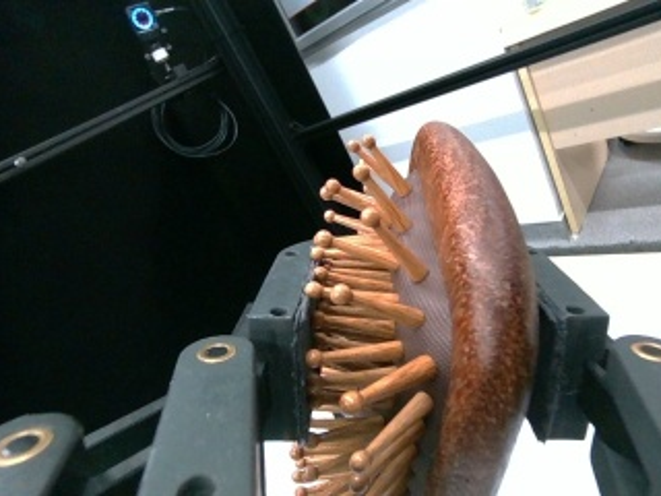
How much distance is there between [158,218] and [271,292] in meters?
1.44

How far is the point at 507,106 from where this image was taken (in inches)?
52.71

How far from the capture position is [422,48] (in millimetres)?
1376

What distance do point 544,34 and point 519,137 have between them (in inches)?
12.74

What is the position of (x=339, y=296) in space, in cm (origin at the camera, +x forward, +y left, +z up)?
(8.8, -0.2, -0.9)

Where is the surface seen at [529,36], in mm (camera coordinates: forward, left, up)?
(1157, -534, 568)

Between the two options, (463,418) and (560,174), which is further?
(560,174)

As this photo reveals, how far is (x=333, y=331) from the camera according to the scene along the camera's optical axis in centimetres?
9.4

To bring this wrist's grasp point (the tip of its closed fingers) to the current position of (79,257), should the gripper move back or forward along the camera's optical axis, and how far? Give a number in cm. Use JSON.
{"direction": "forward", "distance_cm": 116.9}

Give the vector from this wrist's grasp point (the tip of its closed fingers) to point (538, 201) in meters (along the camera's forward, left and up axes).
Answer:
(1.348, -0.682, 0.163)

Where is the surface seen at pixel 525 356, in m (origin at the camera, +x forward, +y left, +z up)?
(0.066, -0.030, -0.017)

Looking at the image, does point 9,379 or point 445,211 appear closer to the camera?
point 445,211

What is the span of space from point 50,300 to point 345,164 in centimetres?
95.6

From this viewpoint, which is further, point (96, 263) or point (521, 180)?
point (521, 180)

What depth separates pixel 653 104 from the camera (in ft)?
3.71

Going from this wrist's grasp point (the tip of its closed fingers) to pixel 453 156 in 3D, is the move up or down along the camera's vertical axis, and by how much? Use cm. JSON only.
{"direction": "up", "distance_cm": 2.5}

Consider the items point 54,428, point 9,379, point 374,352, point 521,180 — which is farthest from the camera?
point 521,180

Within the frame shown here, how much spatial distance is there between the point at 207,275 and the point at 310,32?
0.91 metres

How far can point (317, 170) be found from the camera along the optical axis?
1.62m

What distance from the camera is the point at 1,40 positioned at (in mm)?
1167

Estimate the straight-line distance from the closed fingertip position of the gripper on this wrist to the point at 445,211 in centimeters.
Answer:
3.4

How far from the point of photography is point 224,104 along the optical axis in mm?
1546

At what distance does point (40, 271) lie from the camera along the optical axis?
3.985 feet

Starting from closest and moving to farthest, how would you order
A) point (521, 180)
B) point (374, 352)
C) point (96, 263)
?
point (374, 352)
point (96, 263)
point (521, 180)

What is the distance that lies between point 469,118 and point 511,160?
192 mm

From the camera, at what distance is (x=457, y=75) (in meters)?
1.06

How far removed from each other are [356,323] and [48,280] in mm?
1357
